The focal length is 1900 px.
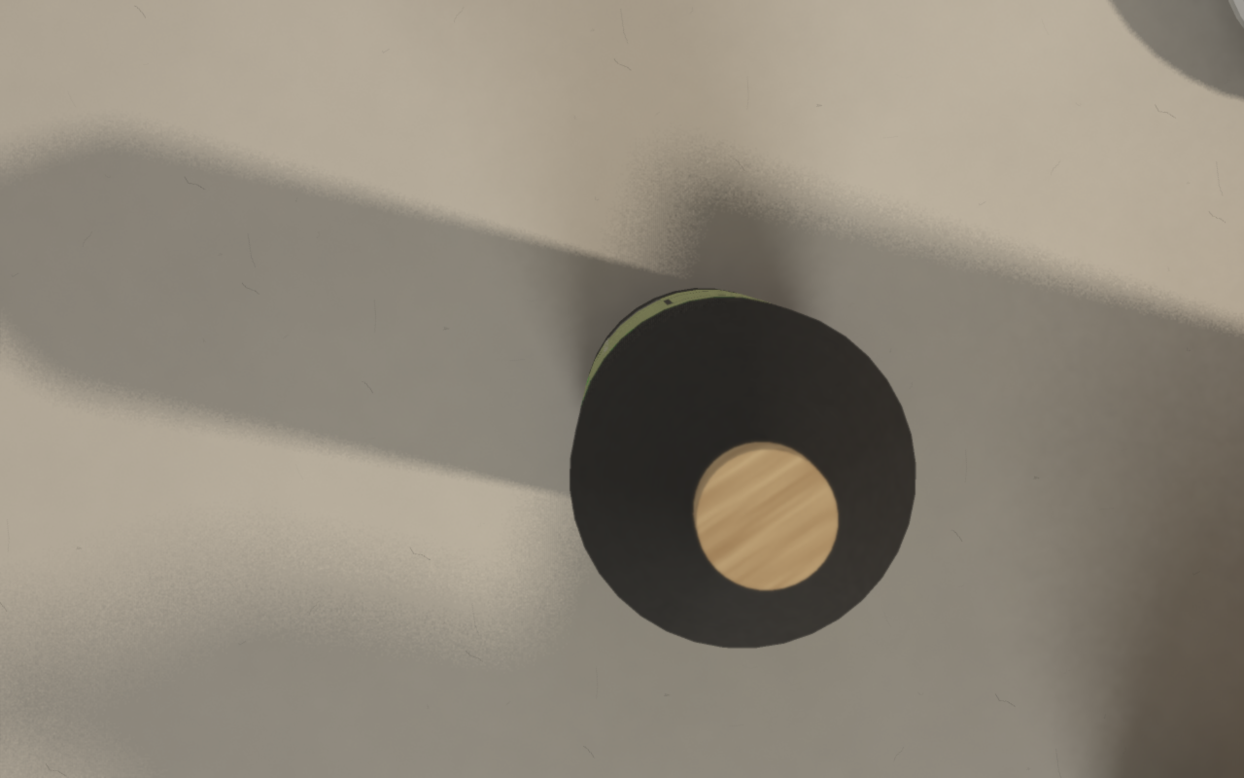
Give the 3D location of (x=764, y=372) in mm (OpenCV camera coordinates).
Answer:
(34, -4, 449)

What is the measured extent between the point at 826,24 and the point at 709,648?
237 mm

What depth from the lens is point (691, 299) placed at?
0.568 metres

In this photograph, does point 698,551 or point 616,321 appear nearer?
point 698,551

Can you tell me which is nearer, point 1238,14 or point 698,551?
point 698,551

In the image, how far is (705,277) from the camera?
70.9 centimetres

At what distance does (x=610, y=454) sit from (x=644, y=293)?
25.3 cm

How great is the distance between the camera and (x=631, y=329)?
56.3cm

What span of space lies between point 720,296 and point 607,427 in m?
0.108

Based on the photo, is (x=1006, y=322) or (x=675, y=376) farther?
(x=1006, y=322)

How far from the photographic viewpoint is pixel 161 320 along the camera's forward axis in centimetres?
71.0

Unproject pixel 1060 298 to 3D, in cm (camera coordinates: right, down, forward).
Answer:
(16.4, -3.4, 71.0)

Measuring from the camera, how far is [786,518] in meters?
0.402

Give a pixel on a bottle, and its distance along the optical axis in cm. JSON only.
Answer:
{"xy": [739, 469], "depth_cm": 40.1}

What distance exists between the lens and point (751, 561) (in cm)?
40.3

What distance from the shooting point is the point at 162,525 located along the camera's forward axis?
71.5 centimetres

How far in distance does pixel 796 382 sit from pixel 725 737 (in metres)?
0.304

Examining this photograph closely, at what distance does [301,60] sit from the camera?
2.307ft
